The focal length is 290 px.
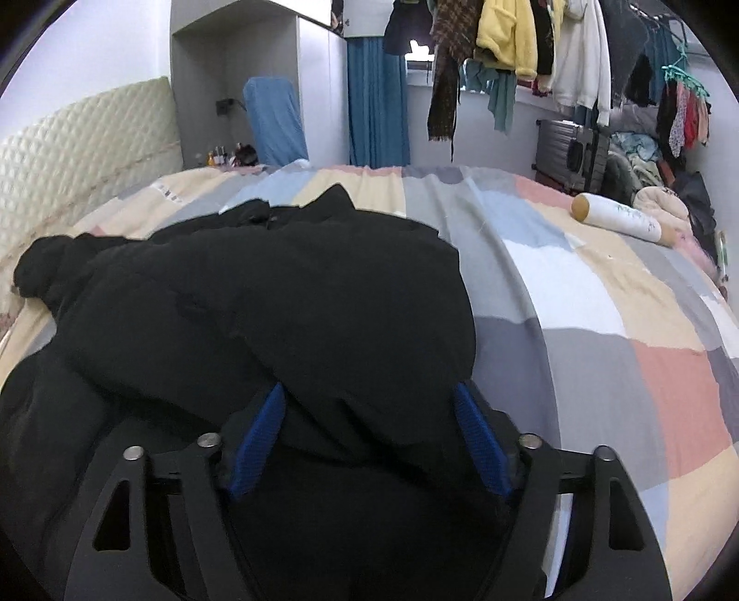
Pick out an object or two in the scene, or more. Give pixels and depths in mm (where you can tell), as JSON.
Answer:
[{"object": "patchwork cover", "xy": [600, 296], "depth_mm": 276}, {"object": "jacket", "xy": [258, 296]}, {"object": "white cylindrical bottle", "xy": [619, 217]}]

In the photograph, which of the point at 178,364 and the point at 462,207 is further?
the point at 462,207

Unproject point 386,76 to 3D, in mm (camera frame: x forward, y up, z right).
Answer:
(1399, 1503, 128)

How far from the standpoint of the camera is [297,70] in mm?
907

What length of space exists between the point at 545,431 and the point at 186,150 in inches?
55.43

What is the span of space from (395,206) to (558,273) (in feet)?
0.953

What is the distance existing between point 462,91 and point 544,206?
1.525m

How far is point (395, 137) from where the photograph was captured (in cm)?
167.6

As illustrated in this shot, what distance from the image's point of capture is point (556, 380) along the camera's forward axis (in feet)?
0.637

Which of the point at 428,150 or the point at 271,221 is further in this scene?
the point at 428,150

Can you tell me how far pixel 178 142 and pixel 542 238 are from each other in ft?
4.191

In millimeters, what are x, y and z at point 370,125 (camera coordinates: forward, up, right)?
(1615, 1213, 20)

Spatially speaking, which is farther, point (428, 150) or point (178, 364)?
point (428, 150)

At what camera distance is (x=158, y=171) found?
782mm

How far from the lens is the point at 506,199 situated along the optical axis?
0.505m

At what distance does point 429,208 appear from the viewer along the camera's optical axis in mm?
459

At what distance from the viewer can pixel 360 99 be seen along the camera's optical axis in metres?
1.511

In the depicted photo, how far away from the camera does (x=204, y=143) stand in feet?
3.321
